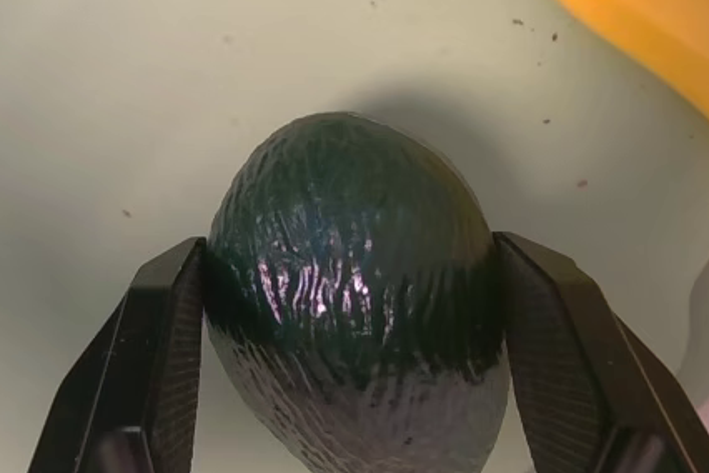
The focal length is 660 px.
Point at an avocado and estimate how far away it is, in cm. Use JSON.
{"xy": [353, 267], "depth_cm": 10.8}
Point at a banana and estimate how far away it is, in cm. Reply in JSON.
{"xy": [704, 2], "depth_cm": 14.5}
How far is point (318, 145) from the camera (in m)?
0.117
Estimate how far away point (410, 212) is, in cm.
11.1
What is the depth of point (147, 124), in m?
0.153
